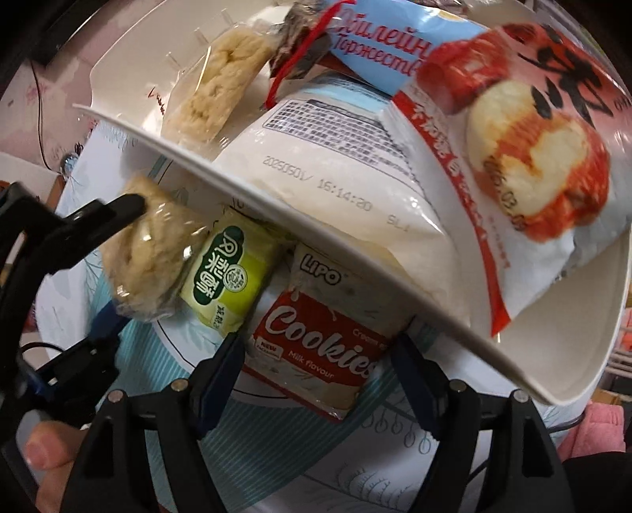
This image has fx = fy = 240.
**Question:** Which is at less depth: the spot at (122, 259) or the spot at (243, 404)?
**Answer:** the spot at (122, 259)

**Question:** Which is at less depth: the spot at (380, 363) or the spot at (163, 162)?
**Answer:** the spot at (380, 363)

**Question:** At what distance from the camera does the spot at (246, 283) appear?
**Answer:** ~0.103 m

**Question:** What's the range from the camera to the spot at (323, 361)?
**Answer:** ~0.103 m

